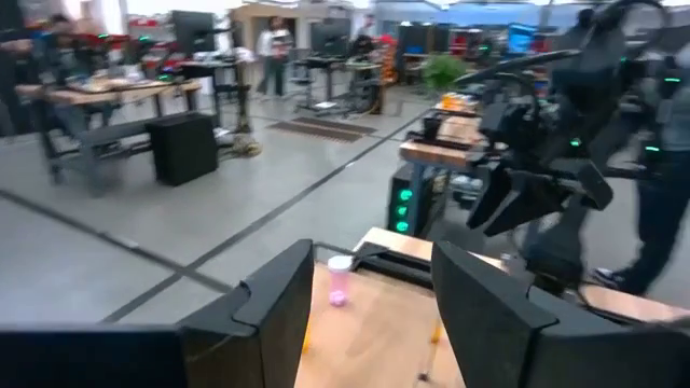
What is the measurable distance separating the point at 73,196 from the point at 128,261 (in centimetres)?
122.6

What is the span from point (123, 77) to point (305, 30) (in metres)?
2.977

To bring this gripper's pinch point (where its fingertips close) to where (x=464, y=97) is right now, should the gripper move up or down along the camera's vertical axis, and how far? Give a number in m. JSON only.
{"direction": "up", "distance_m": 0.615}

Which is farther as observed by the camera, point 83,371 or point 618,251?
point 618,251

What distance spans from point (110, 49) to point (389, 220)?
2.903 meters

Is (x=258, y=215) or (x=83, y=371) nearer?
(x=83, y=371)

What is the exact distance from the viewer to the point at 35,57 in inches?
107.06

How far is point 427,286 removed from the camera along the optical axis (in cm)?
72.0

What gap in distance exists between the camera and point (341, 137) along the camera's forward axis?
4.778 metres

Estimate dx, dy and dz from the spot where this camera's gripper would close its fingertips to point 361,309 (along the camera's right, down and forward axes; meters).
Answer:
(0.008, 0.125, 0.336)

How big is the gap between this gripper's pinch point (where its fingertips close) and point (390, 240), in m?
0.763

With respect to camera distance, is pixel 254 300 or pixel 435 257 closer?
pixel 254 300

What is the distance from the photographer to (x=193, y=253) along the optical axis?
2204 millimetres

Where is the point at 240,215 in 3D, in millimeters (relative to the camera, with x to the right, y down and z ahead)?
(-819, 140, 2694)

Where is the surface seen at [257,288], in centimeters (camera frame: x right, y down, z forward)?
(-1.8, 1.9, 7.2)

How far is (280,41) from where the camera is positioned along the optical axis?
5140 millimetres

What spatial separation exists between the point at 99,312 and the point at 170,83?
2.279 metres

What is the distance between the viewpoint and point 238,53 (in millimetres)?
4049

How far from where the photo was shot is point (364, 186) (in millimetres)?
3313

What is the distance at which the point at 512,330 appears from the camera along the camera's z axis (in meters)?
0.065

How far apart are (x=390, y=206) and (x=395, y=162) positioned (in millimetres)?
1941

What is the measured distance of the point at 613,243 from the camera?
2.514 m

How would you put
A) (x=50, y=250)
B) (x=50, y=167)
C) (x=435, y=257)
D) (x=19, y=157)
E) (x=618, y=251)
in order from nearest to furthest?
1. (x=435, y=257)
2. (x=50, y=250)
3. (x=618, y=251)
4. (x=50, y=167)
5. (x=19, y=157)

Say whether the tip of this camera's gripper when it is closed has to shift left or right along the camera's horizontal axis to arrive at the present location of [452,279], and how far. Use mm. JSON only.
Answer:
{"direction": "right", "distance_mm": 17}

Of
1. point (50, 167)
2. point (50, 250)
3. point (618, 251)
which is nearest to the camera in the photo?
point (50, 250)

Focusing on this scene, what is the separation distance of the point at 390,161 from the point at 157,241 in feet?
8.493

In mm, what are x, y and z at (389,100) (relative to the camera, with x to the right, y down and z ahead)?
(727, -1639, 5956)
